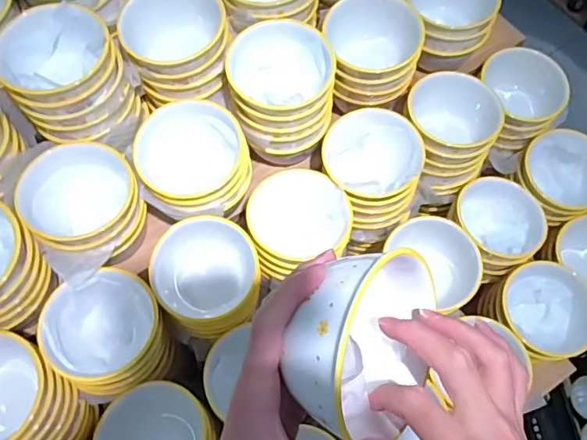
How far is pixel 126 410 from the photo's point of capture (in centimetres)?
54.8

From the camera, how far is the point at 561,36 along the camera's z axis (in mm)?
2183

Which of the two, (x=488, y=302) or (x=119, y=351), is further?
(x=488, y=302)

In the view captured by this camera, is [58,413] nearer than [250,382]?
No

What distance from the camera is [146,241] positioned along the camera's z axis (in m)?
0.645

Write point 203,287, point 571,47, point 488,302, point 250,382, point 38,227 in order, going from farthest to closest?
point 571,47
point 488,302
point 203,287
point 38,227
point 250,382

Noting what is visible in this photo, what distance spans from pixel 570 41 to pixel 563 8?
0.138 meters

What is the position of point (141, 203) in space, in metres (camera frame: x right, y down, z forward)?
(-0.169, -0.019, 0.583)

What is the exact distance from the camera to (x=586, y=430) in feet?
4.665

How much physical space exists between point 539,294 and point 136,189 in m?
0.525

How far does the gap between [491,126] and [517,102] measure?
0.438 ft

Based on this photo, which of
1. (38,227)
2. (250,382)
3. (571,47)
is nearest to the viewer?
(250,382)

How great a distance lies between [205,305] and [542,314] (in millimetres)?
435

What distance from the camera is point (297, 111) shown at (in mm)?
565

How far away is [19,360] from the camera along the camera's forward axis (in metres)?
0.560

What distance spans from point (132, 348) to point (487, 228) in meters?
0.488

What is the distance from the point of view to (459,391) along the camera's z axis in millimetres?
288

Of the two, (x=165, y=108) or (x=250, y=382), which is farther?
(x=165, y=108)

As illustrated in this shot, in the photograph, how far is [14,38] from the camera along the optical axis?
0.525m

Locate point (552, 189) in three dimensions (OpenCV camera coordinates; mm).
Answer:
(375, -45, 757)

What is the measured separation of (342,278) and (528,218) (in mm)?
504

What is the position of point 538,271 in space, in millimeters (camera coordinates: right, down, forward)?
(326, 68, 693)

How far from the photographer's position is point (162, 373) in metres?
0.603
